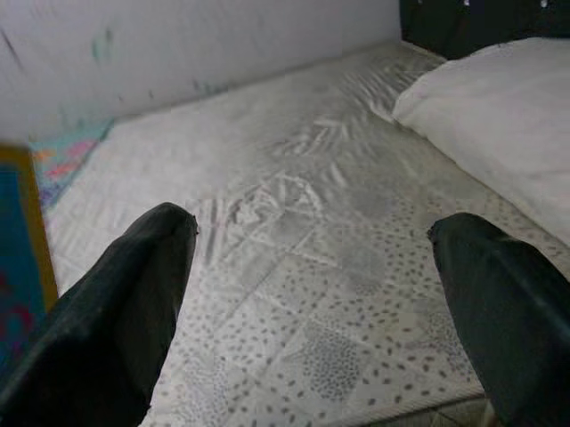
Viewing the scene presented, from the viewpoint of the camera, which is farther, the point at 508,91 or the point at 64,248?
the point at 64,248

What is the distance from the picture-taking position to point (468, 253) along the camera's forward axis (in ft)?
0.273

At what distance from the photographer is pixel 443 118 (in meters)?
0.660

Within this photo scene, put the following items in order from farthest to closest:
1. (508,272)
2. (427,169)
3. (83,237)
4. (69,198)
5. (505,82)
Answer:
(69,198), (83,237), (427,169), (505,82), (508,272)

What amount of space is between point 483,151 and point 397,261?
0.223m

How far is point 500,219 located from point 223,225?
46.4cm

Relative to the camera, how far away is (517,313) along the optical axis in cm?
6.7

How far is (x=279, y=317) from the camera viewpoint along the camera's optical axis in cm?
48.7

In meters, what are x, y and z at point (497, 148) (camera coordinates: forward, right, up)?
(0.530, 0.311, 0.093)

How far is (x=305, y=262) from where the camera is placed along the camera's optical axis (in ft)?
1.826

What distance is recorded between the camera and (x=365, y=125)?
2.957ft

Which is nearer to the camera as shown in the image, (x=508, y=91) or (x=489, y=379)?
(x=489, y=379)

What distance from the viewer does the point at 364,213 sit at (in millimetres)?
625

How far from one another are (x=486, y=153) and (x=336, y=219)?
253mm

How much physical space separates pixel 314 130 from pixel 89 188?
2.044 feet

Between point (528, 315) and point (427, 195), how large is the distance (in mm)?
601

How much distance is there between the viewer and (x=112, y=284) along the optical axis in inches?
2.49

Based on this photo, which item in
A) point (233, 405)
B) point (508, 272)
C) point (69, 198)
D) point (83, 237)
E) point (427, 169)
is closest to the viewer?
point (508, 272)

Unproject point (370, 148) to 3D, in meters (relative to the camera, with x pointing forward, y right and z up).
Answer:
(0.807, 0.192, 0.140)

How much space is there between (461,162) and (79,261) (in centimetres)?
73.9

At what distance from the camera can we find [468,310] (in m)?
0.085

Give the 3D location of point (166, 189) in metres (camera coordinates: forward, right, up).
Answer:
(0.865, -0.280, 0.053)

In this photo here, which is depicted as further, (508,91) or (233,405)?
(508,91)
